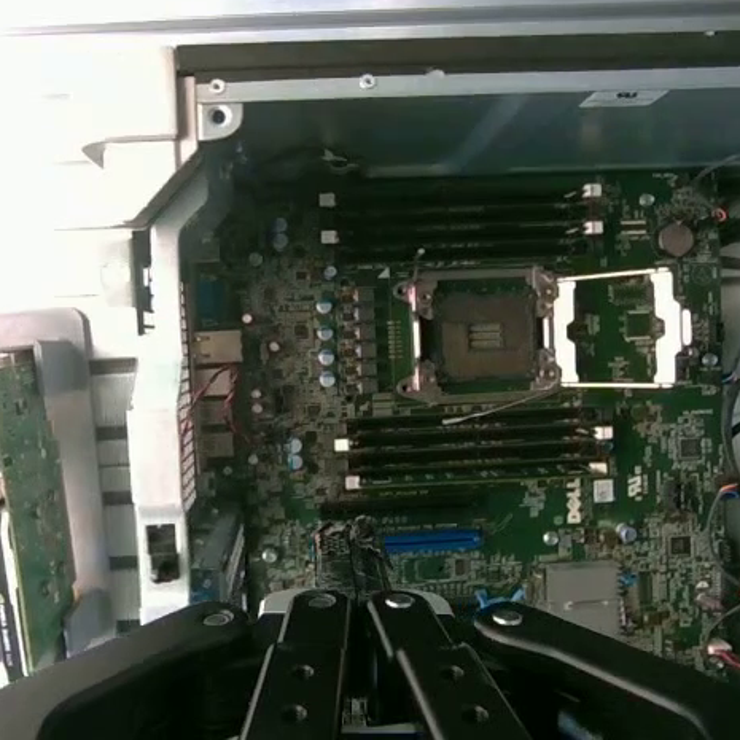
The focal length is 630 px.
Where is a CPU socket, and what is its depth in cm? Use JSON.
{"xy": [482, 333], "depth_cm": 35.9}
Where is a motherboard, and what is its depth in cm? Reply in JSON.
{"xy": [460, 373], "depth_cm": 35.8}
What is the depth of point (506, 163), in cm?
33.7
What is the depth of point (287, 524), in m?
0.36
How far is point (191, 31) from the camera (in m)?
0.37
